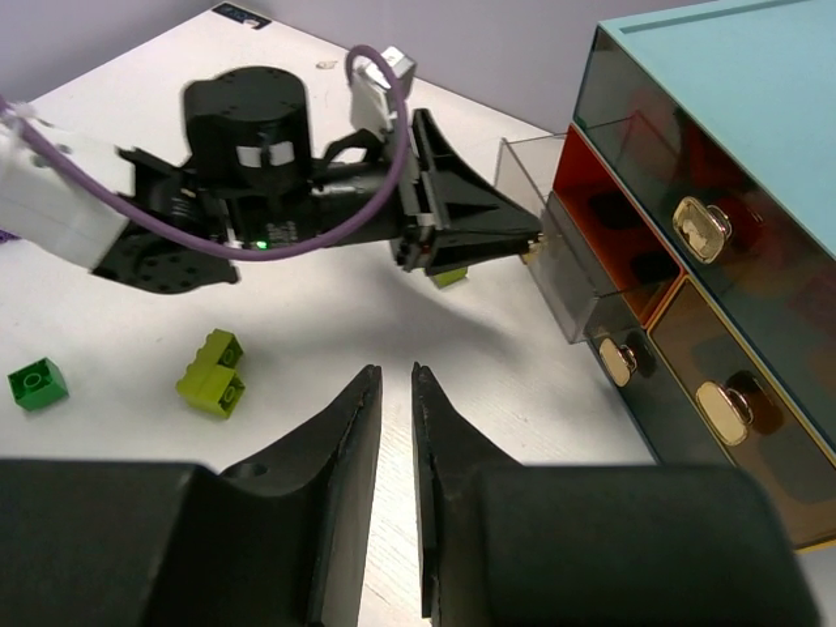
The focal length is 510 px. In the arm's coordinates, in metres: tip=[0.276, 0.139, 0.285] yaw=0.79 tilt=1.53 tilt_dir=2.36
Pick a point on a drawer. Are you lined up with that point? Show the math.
Drawer: pixel (747, 417)
Going straight down, the gripper lands at: (406, 570)
Offset right in the picture ≈ 0.200 m
Offset up in the picture ≈ 0.058 m
Picture right, in the arm's axes = (cos(yaw), sin(yaw)) = (cos(0.79), sin(0.79)) = (0.704, 0.710)
Picture up, in the arm's axes = (-sin(yaw), cos(yaw)) = (-0.710, 0.704)
Move = offset right × picture right + offset up × picture up = 0.200 × (0.704, 0.710) + 0.058 × (-0.710, 0.704) = (0.100, 0.183) m
New position = tip + move = (0.276, 0.139) + (0.100, 0.183) = (0.376, 0.322) m
Distance to move = √(0.100² + 0.183²) = 0.209 m
Lined up (within 0.02 m)? 0.209 ≥ 0.02, so no
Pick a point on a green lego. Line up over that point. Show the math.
Green lego: pixel (39, 385)
Going straight down, the gripper lands at: (406, 570)
Offset right in the picture ≈ -0.313 m
Offset up in the picture ≈ 0.136 m
Picture right, in the arm's axes = (cos(yaw), sin(yaw)) = (cos(0.79), sin(0.79)) = (0.704, 0.710)
Picture up, in the arm's axes = (-sin(yaw), cos(yaw)) = (-0.710, 0.704)
Move = offset right × picture right + offset up × picture up = -0.313 × (0.704, 0.710) + 0.136 × (-0.710, 0.704) = (-0.317, -0.126) m
New position = tip + move = (0.276, 0.139) + (-0.317, -0.126) = (-0.041, 0.013) m
Distance to move = √((-0.317)² + (-0.126)²) = 0.341 m
Already lined up (within 0.02 m)? 0.341 ≥ 0.02, so no
